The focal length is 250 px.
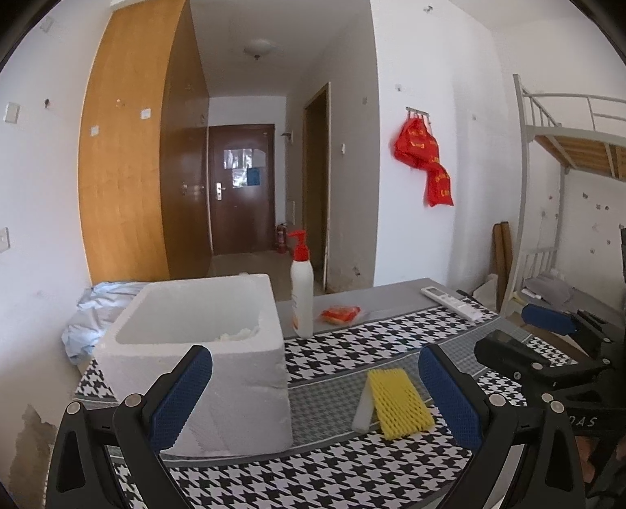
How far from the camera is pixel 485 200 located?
177.4 cm

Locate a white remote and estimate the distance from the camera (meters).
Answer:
(451, 302), 0.546 meters

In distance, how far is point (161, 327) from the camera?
0.917 ft

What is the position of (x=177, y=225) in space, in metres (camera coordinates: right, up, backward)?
(-0.959, 0.219, -1.591)

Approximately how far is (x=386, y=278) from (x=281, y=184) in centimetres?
271.6

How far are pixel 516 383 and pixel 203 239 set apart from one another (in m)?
3.056

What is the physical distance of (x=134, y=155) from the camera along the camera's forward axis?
1055mm

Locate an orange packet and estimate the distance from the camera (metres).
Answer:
(340,314), 0.508 metres

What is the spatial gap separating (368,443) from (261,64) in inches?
129.05

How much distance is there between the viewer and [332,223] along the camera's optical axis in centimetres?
218.1

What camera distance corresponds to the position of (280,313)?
0.557 metres

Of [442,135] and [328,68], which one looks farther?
[328,68]

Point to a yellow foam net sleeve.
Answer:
[399,401]

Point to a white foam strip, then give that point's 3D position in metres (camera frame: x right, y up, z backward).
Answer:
(362, 409), at (0.065, -0.200, -0.276)

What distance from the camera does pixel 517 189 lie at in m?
1.903

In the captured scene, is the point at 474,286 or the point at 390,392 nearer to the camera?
the point at 390,392

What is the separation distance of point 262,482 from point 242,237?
12.583 ft

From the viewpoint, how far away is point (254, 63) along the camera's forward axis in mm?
2232

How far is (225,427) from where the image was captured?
188 millimetres

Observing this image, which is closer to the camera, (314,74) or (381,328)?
(381,328)

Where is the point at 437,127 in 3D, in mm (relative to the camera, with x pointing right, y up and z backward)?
(877, 916, -1456)

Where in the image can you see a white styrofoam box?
(239, 390)
